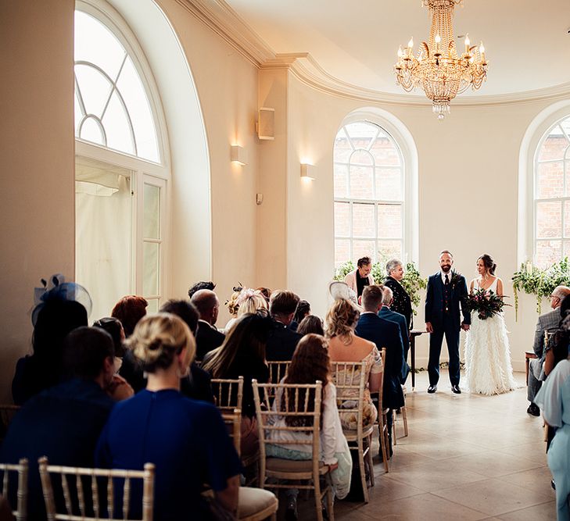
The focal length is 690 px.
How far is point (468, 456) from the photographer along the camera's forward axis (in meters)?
5.38

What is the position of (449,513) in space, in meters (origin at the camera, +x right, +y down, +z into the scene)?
(0.99, 1.52, 4.11)

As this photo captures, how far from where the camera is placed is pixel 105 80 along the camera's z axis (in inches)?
218

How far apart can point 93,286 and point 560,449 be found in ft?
11.9

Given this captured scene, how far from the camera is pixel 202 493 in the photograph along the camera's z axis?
9.11 ft

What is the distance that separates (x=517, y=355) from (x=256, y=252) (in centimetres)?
454

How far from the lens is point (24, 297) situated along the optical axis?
3.81m

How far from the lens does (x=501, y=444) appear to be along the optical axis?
578 cm

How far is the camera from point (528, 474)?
491cm

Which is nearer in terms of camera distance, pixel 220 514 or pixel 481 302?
pixel 220 514

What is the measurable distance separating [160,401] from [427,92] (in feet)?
16.0

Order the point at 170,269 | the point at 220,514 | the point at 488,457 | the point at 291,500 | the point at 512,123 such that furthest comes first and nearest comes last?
the point at 512,123, the point at 170,269, the point at 488,457, the point at 291,500, the point at 220,514

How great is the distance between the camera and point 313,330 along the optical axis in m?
4.45

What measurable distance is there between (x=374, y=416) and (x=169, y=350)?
2.63 meters

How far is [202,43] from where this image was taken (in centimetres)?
651

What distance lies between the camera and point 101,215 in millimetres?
5578

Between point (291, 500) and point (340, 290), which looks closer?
point (291, 500)

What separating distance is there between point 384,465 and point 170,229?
308cm

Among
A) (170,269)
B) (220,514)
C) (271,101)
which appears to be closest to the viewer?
(220,514)

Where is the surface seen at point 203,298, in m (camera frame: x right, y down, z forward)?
(-0.53, 0.25, 4.49)

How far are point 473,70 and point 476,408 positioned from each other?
11.3 feet

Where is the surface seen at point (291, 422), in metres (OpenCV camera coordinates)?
(0.03, 0.86, 3.66)

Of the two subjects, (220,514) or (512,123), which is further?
(512,123)
